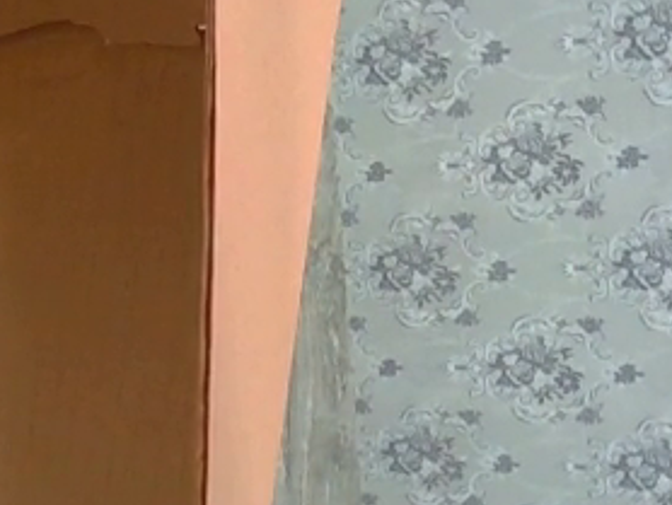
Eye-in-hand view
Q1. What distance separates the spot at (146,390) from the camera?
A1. 16cm

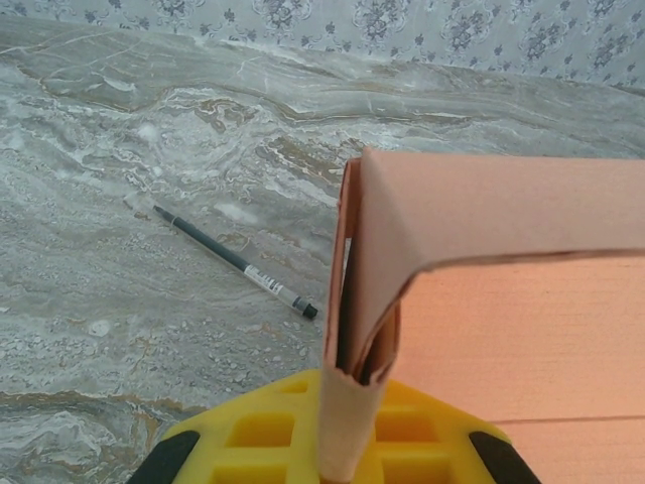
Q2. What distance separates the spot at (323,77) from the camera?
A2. 42cm

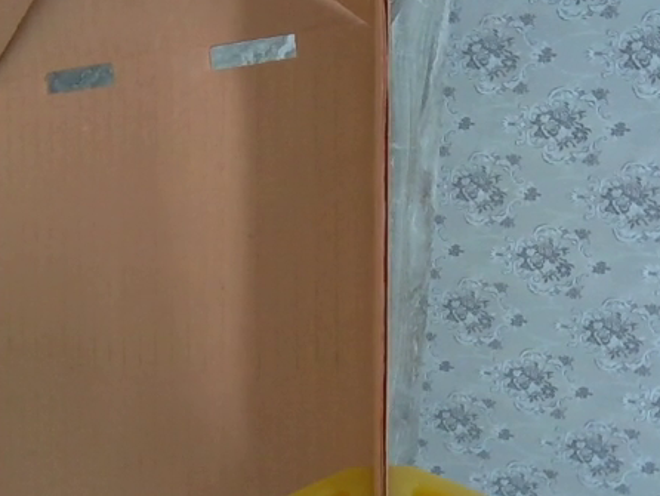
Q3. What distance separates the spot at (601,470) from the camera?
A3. 51cm

